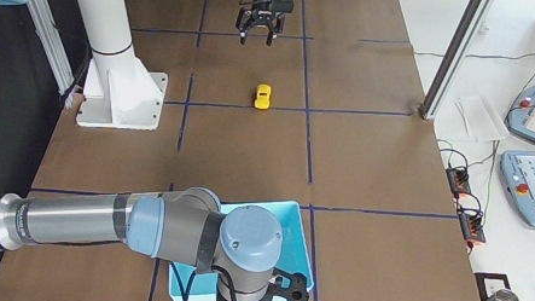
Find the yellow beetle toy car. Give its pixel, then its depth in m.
(263, 91), 1.464 m
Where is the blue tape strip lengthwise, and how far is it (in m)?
(304, 35), 1.708 m
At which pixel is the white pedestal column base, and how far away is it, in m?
(118, 88), 1.371 m
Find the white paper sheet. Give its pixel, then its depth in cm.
(481, 123), 156.3 cm
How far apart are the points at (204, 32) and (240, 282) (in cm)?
138.7
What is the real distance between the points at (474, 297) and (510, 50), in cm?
128.2
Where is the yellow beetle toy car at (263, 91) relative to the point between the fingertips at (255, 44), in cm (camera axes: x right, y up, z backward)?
3.2, -12.8, -7.0
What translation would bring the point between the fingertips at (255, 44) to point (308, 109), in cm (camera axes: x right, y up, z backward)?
17.8, -18.8, -6.8
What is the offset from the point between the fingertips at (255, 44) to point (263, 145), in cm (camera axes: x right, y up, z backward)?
2.5, -32.0, 2.0
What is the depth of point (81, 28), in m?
1.254
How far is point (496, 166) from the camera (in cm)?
145.6
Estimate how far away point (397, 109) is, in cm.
146.7
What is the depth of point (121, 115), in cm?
142.3
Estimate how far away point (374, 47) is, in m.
1.654
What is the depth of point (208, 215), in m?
0.559
